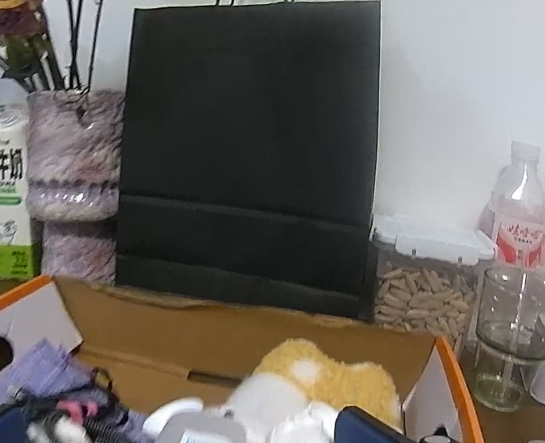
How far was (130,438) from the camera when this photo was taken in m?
0.27

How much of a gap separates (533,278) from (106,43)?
567 mm

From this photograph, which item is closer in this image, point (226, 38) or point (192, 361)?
point (192, 361)

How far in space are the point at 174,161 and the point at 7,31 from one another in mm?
222

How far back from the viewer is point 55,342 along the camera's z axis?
1.172ft

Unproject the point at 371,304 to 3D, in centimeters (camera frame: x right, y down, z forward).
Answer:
(9.7, 7.6, 44.6)

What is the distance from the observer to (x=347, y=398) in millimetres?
286

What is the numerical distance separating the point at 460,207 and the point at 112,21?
482 millimetres

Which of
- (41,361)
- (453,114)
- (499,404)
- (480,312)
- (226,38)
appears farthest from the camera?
(453,114)

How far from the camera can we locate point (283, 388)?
280mm

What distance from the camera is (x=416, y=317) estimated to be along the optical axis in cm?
42.6

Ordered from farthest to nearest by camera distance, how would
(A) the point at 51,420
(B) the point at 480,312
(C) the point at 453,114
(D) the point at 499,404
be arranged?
1. (C) the point at 453,114
2. (B) the point at 480,312
3. (D) the point at 499,404
4. (A) the point at 51,420

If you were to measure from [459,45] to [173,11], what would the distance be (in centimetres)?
30.5

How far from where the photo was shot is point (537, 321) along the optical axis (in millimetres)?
388

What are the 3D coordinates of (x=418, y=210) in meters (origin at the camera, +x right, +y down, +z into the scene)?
(0.164, -0.016, 0.520)

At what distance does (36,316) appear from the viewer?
348 mm

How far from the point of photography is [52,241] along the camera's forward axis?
0.51 m

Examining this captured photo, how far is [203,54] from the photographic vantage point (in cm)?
44.2

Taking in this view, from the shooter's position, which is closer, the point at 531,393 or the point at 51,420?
the point at 51,420

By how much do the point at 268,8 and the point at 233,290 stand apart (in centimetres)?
27.7

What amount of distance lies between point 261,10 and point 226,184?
173 millimetres

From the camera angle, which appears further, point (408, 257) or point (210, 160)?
point (210, 160)

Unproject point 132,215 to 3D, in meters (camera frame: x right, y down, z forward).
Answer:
(-0.144, -0.008, 0.478)
